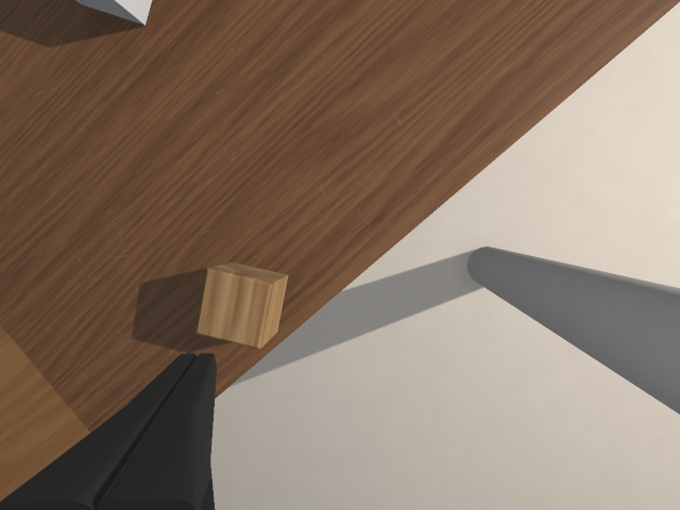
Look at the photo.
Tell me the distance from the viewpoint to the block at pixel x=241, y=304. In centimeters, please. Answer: 16.5 centimeters
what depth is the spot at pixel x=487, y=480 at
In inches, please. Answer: 38.4 inches
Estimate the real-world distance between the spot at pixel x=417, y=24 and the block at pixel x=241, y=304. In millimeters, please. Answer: 142 millimeters
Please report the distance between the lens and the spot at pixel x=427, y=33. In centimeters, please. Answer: 17.5 centimeters
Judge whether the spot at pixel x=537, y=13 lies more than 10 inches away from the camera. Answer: no
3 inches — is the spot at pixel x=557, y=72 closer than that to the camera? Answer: no
